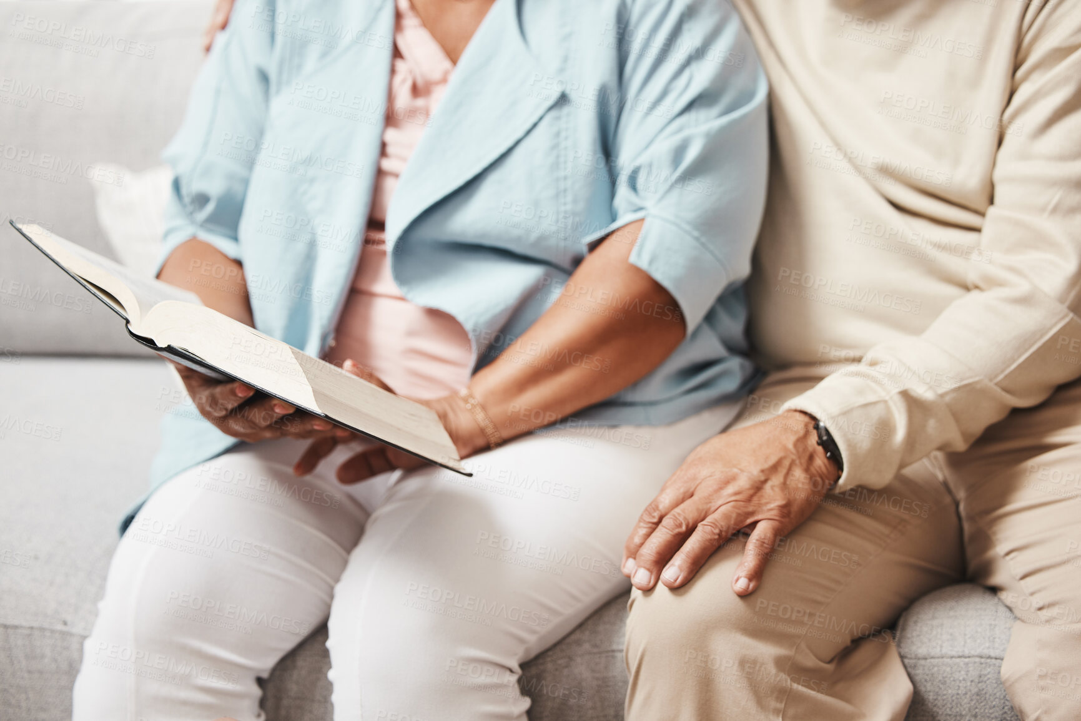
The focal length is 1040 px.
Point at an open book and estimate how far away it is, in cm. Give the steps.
Pixel: (248, 354)
Endpoints: (11, 224), (468, 474)
Apparent span = sqrt((468 - 11)^2 + (474 - 224)^2) = 521 px
Physical span: about 37.0 cm
Depth = focal length * physical span / apparent span = 1040 * 37.0 / 521 = 73.9 cm
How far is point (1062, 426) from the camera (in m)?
0.875
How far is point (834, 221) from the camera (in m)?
0.974
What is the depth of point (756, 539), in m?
0.784
